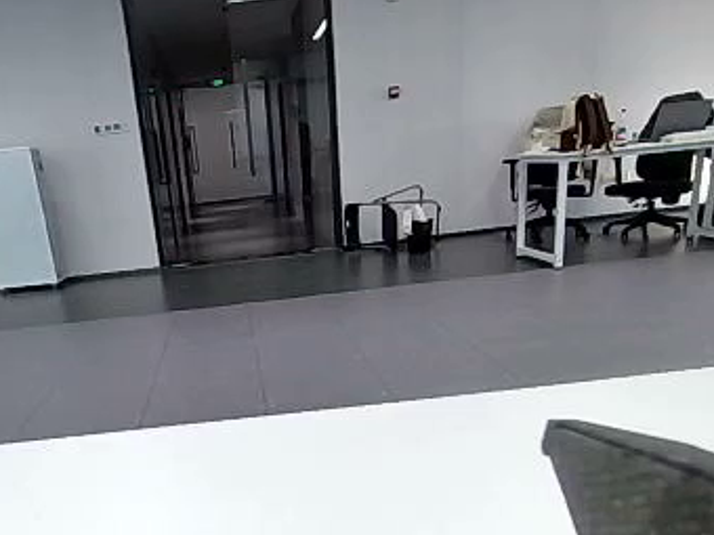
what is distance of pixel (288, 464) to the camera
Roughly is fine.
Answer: About 36 cm.
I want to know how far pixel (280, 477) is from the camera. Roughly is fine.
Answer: About 35 cm.
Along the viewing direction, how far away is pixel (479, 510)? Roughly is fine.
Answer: About 31 cm.
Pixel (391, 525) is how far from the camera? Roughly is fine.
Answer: About 30 cm.
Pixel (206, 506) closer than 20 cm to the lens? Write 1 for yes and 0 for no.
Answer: 0
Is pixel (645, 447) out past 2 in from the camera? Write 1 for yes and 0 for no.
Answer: 1
